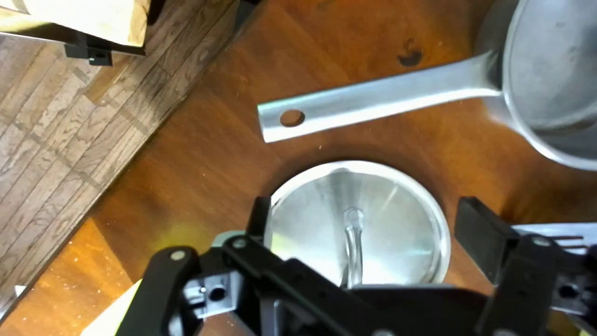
- the silver lid near 392,206 distance to camera: 0.325 m
- the point at 505,95 distance to camera: 0.199 m
- the point at 308,108 distance to camera: 0.197 m
- the point at 149,237 distance to camera: 0.348 m
